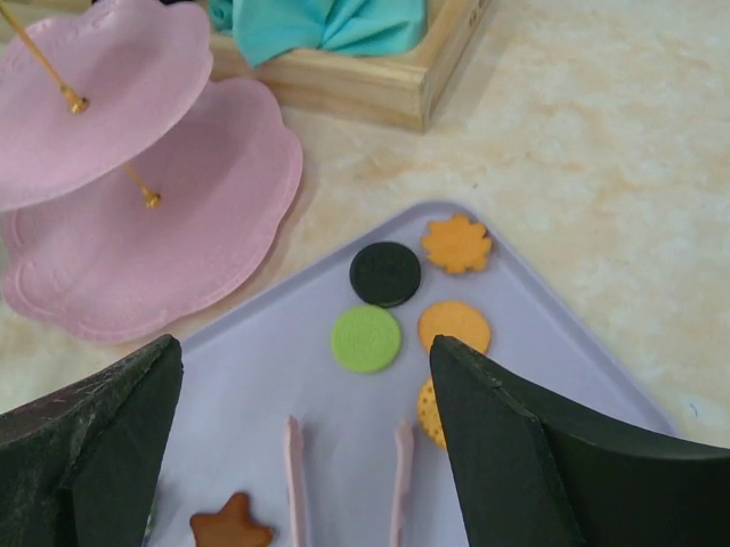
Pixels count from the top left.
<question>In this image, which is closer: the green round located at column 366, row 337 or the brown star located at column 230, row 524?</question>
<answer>The brown star is nearer the lens.</answer>
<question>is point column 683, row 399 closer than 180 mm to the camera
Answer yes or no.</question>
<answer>No</answer>
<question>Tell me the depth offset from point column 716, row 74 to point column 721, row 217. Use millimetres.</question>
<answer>Just about -54 mm.</answer>
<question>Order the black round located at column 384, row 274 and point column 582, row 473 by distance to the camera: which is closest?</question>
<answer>Point column 582, row 473, it seems.</answer>
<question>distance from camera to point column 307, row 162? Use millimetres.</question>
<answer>That's 397 mm.</answer>
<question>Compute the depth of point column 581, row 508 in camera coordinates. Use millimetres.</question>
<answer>The depth is 70 mm.</answer>
